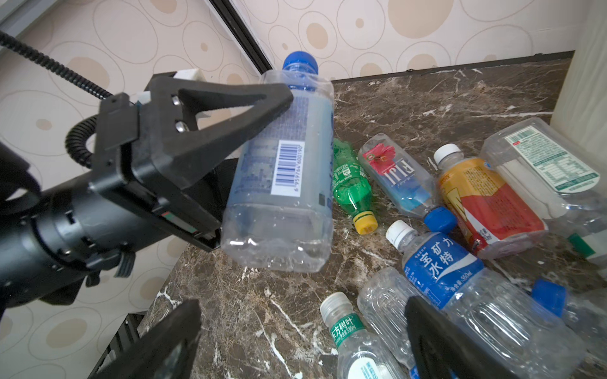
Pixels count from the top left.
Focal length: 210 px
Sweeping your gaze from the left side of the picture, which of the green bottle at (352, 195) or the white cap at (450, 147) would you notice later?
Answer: the white cap
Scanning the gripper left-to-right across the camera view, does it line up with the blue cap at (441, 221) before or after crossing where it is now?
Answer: after
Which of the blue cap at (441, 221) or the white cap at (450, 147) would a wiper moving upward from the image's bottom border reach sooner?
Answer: the blue cap
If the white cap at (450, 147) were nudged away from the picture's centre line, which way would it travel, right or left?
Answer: right
